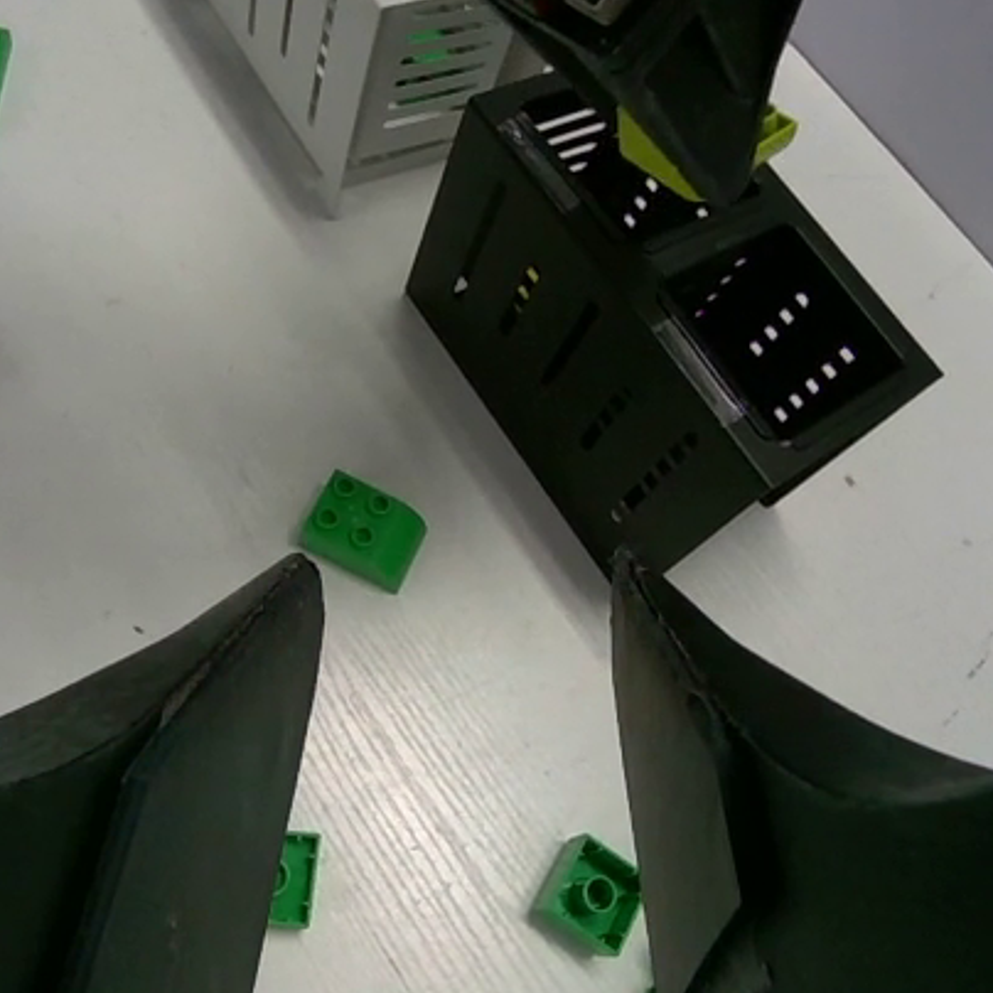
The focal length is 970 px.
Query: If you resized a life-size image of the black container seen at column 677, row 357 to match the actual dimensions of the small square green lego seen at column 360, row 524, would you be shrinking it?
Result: Yes
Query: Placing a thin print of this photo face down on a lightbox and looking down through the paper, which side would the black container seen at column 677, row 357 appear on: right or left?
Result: Left
